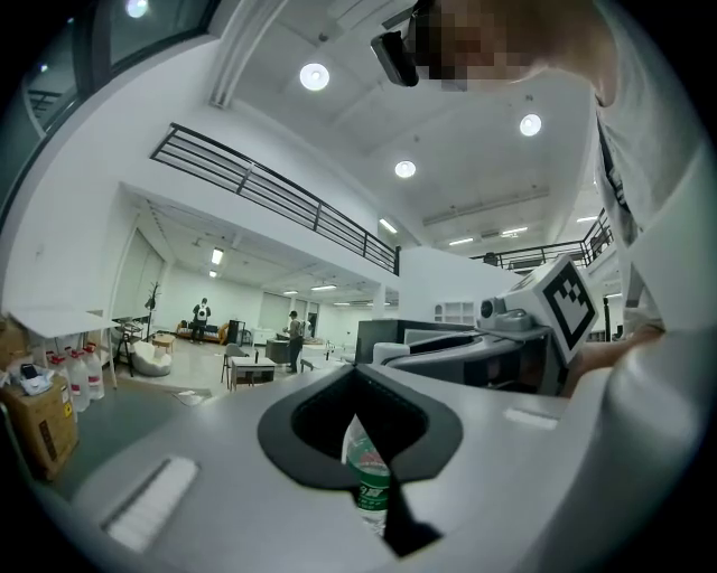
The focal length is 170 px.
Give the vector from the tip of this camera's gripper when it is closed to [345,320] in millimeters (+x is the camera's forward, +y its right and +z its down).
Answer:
(5446, -300, 1213)

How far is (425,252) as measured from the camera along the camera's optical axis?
4.67m

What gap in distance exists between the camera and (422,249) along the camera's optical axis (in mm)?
4759

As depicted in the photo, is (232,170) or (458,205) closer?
(232,170)

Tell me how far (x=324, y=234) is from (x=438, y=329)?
10.955ft

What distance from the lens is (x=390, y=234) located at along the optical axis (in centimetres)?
565.3

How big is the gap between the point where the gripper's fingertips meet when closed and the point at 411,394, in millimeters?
49

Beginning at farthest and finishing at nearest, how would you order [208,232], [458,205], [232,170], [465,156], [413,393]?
[458,205] → [465,156] → [208,232] → [232,170] → [413,393]

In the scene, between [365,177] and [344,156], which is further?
[365,177]

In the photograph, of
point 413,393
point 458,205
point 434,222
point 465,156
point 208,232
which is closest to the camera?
point 413,393

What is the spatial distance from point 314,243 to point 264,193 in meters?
1.28

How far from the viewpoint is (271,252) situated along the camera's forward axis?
3212 millimetres

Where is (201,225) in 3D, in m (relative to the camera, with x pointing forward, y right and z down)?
(2.410, -2.842, -1.068)

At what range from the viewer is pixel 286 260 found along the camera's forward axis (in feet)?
11.65

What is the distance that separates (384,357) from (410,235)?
6039mm

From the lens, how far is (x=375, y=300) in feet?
14.54

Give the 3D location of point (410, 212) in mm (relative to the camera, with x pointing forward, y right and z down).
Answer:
(5343, 1912, -2415)

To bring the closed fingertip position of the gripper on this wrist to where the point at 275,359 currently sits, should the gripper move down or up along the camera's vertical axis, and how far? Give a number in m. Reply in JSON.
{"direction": "down", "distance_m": 2.135}

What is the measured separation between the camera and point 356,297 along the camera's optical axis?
5.43 m

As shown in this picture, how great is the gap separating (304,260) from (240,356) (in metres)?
2.31

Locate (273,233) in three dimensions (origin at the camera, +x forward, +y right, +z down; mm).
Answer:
(2490, -1279, -791)

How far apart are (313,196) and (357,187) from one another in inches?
62.86

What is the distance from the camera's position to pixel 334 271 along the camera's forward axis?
3.83 m

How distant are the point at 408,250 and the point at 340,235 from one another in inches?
97.17

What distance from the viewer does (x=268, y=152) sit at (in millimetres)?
2595

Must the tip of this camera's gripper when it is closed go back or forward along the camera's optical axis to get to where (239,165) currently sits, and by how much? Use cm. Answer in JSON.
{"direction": "forward", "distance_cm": 208.0}
